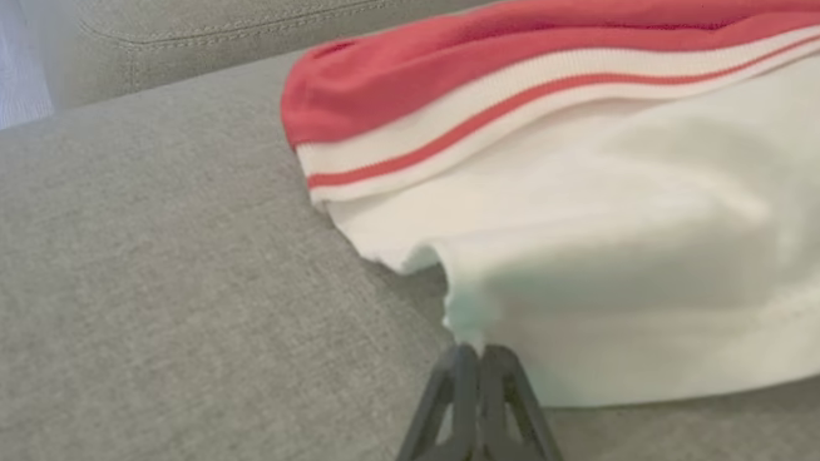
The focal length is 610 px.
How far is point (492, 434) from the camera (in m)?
0.081
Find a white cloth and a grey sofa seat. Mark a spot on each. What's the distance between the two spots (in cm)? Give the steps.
White cloth: at (706, 243), depth ~ 10.6 cm
Grey sofa seat: at (54, 360), depth ~ 11.7 cm
Offset across the image ~ 12.3 cm
Depth offset = 11.7 - 10.6 = 1.1 cm
Total distance = sqrt(offset across the image**2 + depth offset**2) = sqrt(12.3**2 + 1.1**2) = 12.3 cm
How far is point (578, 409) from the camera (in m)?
0.110
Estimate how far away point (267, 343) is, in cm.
11.9
